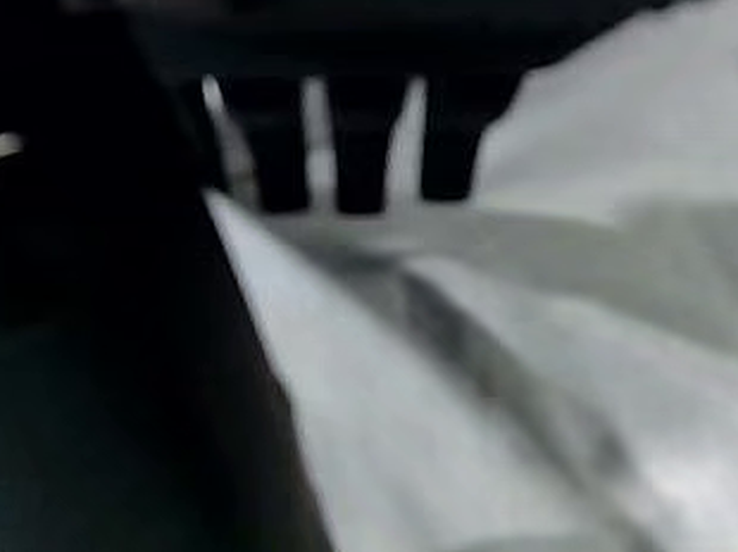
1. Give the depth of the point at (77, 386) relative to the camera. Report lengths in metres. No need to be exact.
0.07 metres from the camera.
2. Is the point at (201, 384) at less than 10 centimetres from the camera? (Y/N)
Y
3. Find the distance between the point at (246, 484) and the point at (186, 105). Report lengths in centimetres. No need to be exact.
approx 8 centimetres
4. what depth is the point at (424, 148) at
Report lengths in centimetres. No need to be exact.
Around 13 centimetres.
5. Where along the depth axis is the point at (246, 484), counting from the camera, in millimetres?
Somewhere near 87 millimetres.
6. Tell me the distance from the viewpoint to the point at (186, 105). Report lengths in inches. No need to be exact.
Roughly 6 inches from the viewpoint.
